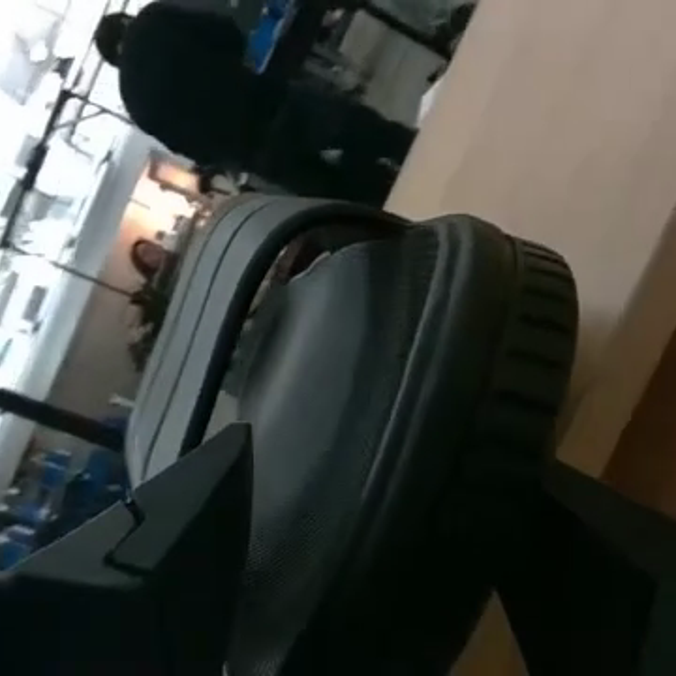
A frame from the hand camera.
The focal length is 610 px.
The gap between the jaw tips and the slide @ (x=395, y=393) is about 2.7 cm.
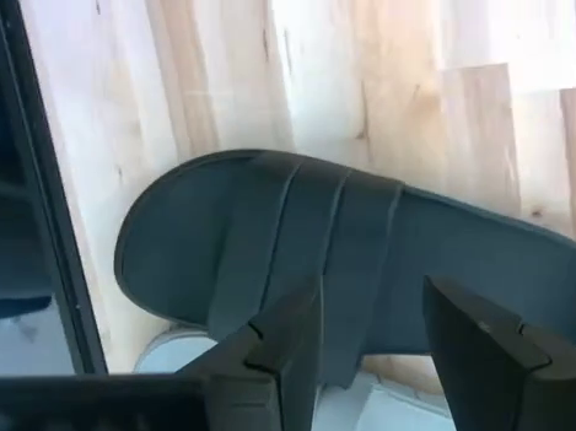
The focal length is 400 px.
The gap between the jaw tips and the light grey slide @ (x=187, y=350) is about 17.3 cm.
